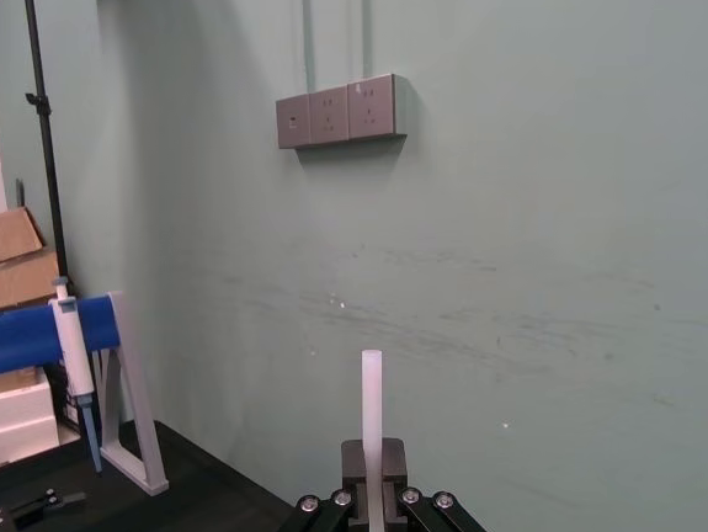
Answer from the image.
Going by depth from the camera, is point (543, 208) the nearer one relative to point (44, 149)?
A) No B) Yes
B) Yes
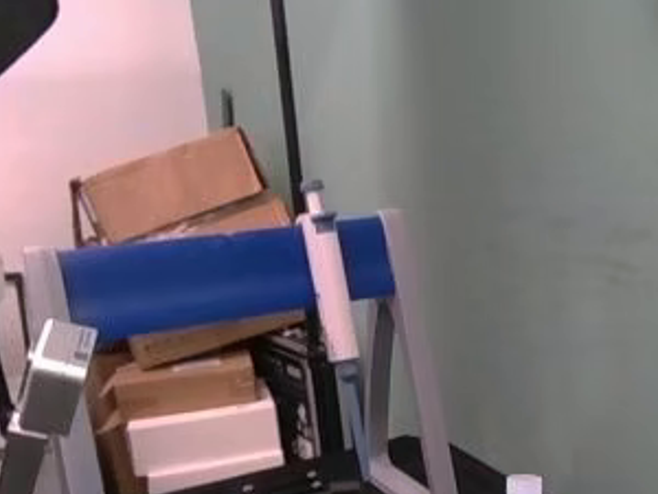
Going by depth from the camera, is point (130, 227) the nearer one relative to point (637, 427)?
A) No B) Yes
A) No
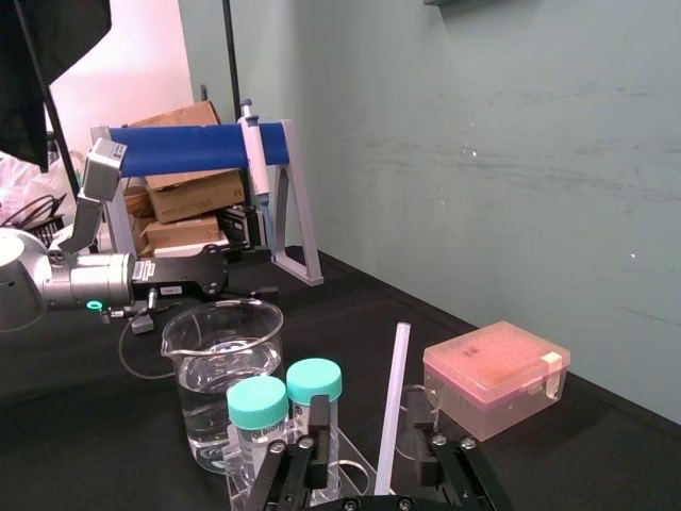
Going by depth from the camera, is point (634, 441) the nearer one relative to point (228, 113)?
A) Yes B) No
A) Yes
